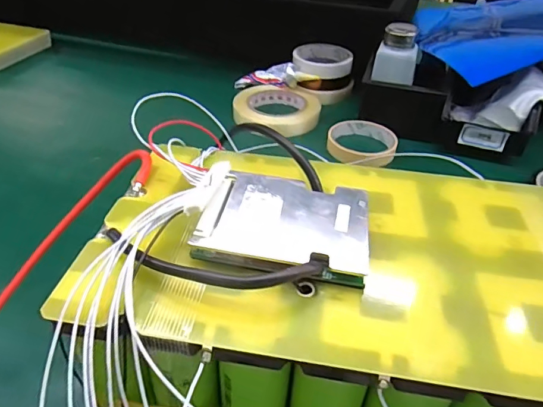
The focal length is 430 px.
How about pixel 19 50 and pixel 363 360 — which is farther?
pixel 19 50

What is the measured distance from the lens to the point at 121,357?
0.177 m

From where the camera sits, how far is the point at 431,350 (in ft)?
0.562

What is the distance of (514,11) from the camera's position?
632 mm

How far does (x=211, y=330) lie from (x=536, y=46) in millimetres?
544

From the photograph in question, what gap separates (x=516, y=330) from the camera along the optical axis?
180mm

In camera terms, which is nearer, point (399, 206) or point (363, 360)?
point (363, 360)

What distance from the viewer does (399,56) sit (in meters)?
0.538

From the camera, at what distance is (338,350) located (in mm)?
171

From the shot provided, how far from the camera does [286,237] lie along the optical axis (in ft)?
0.661

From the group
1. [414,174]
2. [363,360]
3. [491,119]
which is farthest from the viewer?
[491,119]

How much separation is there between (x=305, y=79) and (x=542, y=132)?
41.0 centimetres

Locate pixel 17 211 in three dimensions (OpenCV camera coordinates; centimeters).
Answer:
(-27.3, 0.8, 46.0)

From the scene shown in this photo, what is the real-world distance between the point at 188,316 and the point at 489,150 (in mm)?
477

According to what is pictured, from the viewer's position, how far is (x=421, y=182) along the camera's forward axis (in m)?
0.260

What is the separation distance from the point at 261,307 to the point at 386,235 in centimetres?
7.7

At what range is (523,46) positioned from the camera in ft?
1.739

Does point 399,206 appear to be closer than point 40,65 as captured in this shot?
Yes

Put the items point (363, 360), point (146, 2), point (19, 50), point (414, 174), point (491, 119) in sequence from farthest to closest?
1. point (146, 2)
2. point (19, 50)
3. point (491, 119)
4. point (414, 174)
5. point (363, 360)

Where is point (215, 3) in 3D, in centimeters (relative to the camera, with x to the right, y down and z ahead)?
(-10.2, -36.4, 77.1)

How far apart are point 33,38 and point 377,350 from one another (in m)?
0.833

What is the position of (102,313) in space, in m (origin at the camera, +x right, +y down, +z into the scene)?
(-0.068, 0.044, 0.175)

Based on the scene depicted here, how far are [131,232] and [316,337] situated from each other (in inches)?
3.63
